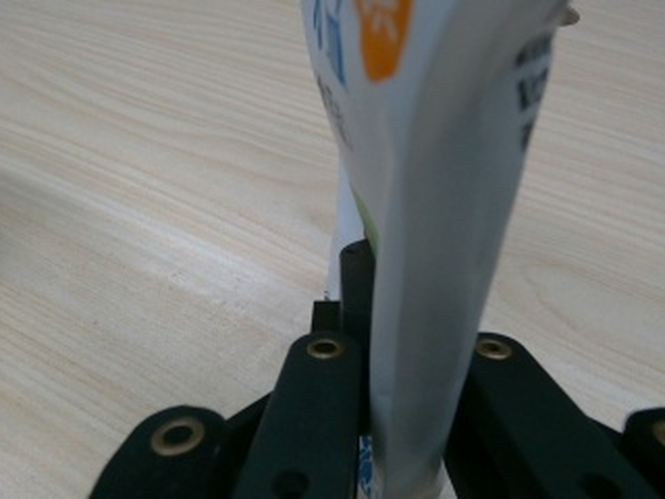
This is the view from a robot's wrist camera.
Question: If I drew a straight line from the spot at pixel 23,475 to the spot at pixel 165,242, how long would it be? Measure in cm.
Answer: 8.5

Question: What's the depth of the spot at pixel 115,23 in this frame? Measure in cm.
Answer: 28.7

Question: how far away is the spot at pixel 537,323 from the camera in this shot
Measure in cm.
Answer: 16.1

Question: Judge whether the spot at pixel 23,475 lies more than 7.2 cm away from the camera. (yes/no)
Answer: yes

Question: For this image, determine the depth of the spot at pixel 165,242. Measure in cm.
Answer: 17.7

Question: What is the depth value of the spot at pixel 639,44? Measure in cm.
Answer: 30.7

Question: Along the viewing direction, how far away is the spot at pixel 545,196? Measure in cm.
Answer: 20.3

